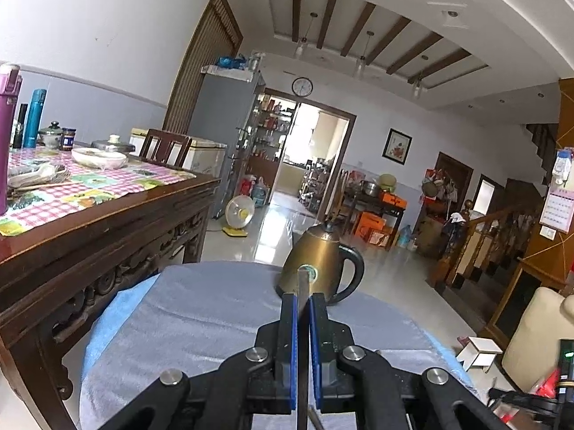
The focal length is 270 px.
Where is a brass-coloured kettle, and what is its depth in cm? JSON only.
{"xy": [319, 251], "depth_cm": 69.3}
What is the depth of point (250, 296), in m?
0.69
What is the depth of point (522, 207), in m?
2.91
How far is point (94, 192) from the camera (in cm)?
43.7
